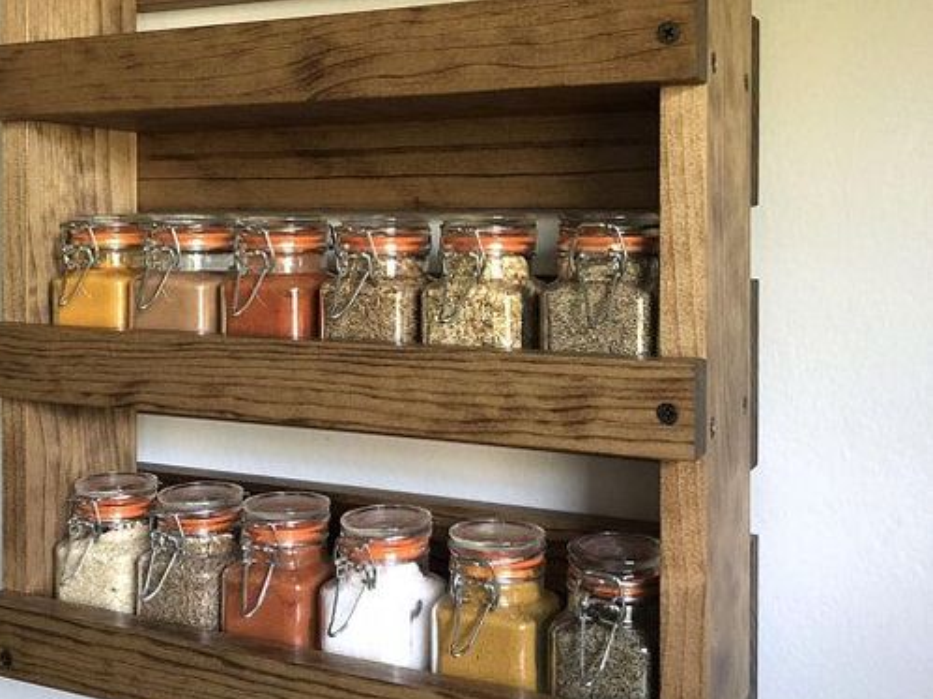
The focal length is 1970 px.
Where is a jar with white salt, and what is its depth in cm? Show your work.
Position in the image: (382, 587)
Edges: (376, 660), (387, 507)
Apparent span = sqrt((387 - 376)^2 + (660 - 507)^2) = 153 px
Actual span: about 6.9 cm
Distance from the camera = focal length * actual span / apparent span = 1970 * 6.9 / 153 = 88.8 cm
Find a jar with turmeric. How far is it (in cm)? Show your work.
Position in the image: (496, 606)
Edges: (492, 681), (498, 520)
Apparent span = sqrt((498 - 492)^2 + (681 - 520)^2) = 161 px
Actual span: about 7.1 cm
Distance from the camera = focal length * actual span / apparent span = 1970 * 7.1 / 161 = 86.9 cm
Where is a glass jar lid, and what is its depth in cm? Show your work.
Position in the image: (387, 533)
Edges: (341, 531), (430, 533)
Apparent span = sqrt((430 - 341)^2 + (533 - 531)^2) = 89 px
Actual span: about 4.1 cm
Distance from the camera = focal length * actual span / apparent span = 1970 * 4.1 / 89 = 90.8 cm
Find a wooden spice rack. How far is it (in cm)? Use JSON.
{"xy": [397, 137], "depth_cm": 96.3}
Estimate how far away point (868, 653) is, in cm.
89.1
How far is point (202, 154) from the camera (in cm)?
101.9
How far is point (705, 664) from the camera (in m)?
0.811
